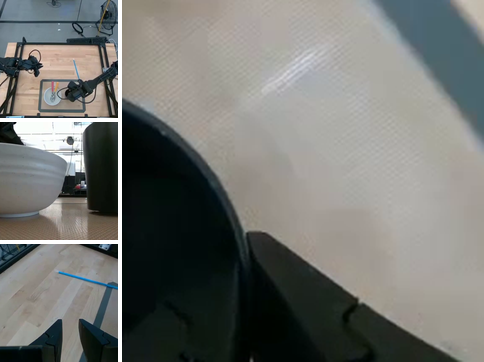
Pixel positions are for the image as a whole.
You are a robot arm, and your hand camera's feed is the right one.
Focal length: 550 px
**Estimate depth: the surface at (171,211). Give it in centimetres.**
13.6

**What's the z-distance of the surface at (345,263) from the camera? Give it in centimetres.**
22.8

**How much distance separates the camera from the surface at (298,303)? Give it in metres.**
0.075

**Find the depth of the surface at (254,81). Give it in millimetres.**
224

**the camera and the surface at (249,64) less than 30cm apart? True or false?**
True.

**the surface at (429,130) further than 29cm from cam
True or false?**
False.

